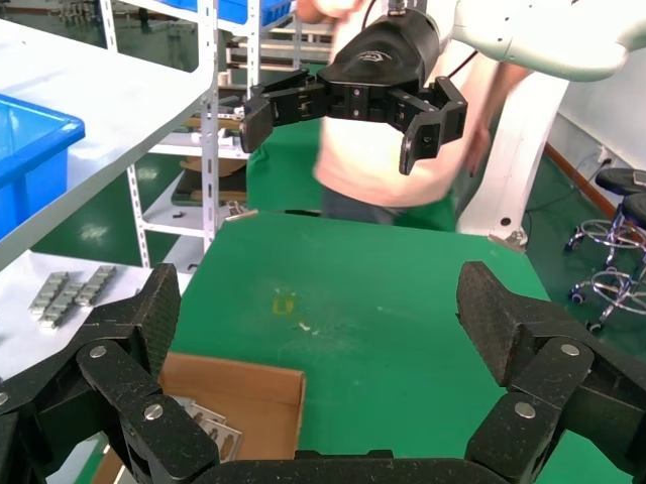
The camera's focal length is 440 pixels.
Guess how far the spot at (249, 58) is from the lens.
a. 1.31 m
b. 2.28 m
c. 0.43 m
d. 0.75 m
a. 1.31 m
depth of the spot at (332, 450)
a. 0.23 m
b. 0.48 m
b. 0.48 m
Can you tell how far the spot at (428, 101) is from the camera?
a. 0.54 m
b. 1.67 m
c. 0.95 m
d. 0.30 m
d. 0.30 m
